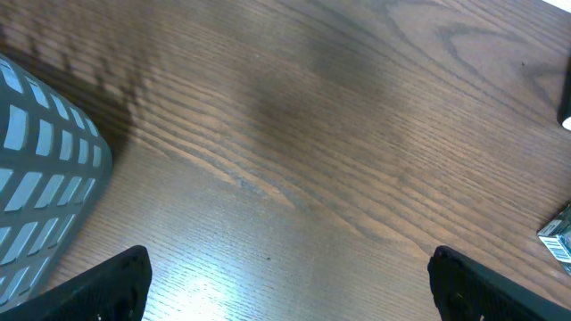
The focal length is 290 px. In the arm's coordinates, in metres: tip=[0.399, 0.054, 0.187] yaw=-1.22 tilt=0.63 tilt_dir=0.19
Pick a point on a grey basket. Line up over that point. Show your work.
Grey basket: pixel (56, 164)
Spot straight below the gripper: (262, 227)
Error right in the picture: about -0.137 m
Error up in the picture: about 0.045 m
Picture right, in the arm's axes = (cos(yaw), sin(yaw)) = (cos(-1.22), sin(-1.22)) = (0.344, -0.939)
Picture up, in the arm's axes = (-sin(yaw), cos(yaw)) = (0.939, 0.344)
Move = error right * picture right + error up * picture up = -0.137 * (0.344, -0.939) + 0.045 * (0.939, 0.344) = (-0.005, 0.144) m
Goal = tip + move = (0.399, 0.054) + (-0.005, 0.144) = (0.394, 0.198) m
Distance to move = sqrt((-0.005)^2 + 0.144^2) = 0.144 m
Lined up already (within 0.02 m)? 0.144 >= 0.02, so no
